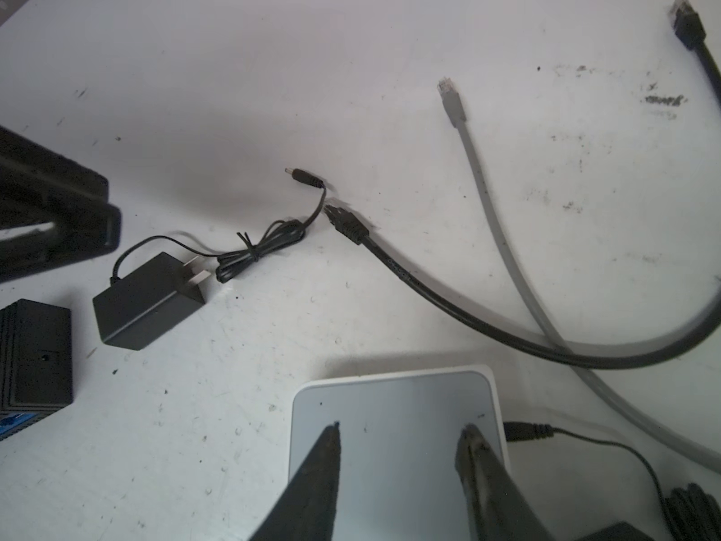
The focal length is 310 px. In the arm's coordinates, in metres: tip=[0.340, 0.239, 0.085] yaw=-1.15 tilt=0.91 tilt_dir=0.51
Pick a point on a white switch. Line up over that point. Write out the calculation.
White switch: at (391, 402)
Where the gripper would land: (410, 432)
Gap right in the picture ≈ -0.009 m
Gap up in the picture ≈ 0.012 m
Picture right, in the arm's axes = (cos(yaw), sin(yaw)) = (cos(-1.15), sin(-1.15)) = (0.408, -0.913)
Picture up, in the arm's axes = (-sin(yaw), cos(yaw)) = (0.913, 0.408)
Move = gap right × picture right + gap up × picture up = -0.009 × (0.408, -0.913) + 0.012 × (0.913, 0.408) = (0.007, 0.013) m
Goal = tip + move = (0.340, 0.239) + (0.007, 0.013) = (0.347, 0.252) m
Length of the move = √(0.007² + 0.013²) = 0.015 m
Lined up before moving (within 0.02 m)? 0.015 < 0.02, so yes
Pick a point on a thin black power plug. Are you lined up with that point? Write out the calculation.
Thin black power plug: at (526, 431)
Where the gripper would land: (410, 432)
Gap right in the picture ≈ 0.056 m
Gap up in the picture ≈ -0.001 m
Picture right, in the arm's axes = (cos(yaw), sin(yaw)) = (cos(-1.15), sin(-1.15)) = (0.408, -0.913)
Picture up, in the arm's axes = (-sin(yaw), cos(yaw)) = (0.913, 0.408)
Move = gap right × picture right + gap up × picture up = 0.056 × (0.408, -0.913) + (-0.001) × (0.913, 0.408) = (0.022, -0.052) m
Goal = tip + move = (0.340, 0.239) + (0.022, -0.052) = (0.362, 0.187) m
Length of the move = √(0.022² + (-0.052)²) = 0.056 m
Lined up (within 0.02 m)? 0.056 ≥ 0.02, so no
